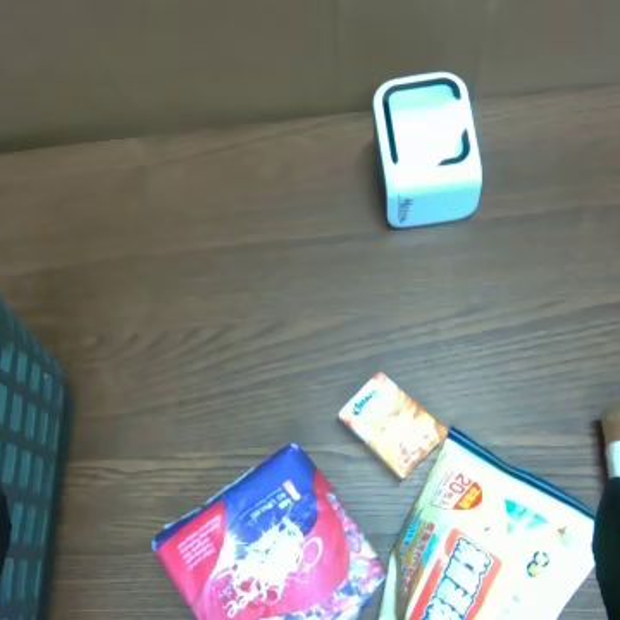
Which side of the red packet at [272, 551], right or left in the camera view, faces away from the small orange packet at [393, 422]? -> Left.
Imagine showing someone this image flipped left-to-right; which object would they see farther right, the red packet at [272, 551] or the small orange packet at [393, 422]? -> The red packet.
